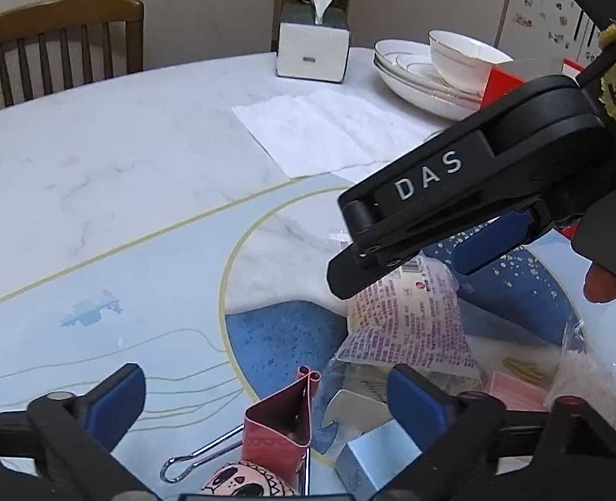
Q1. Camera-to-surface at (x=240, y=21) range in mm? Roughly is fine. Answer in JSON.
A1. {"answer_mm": 1238}

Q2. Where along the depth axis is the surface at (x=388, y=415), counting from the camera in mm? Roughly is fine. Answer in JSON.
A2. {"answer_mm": 186}

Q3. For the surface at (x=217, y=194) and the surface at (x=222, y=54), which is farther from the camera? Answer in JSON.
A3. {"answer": "surface at (x=222, y=54)"}

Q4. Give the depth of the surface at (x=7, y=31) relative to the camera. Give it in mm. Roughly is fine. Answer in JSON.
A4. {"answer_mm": 763}

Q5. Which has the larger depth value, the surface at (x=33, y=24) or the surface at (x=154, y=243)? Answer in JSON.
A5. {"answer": "surface at (x=33, y=24)"}

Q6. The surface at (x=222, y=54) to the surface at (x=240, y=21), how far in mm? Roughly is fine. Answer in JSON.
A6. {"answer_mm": 119}

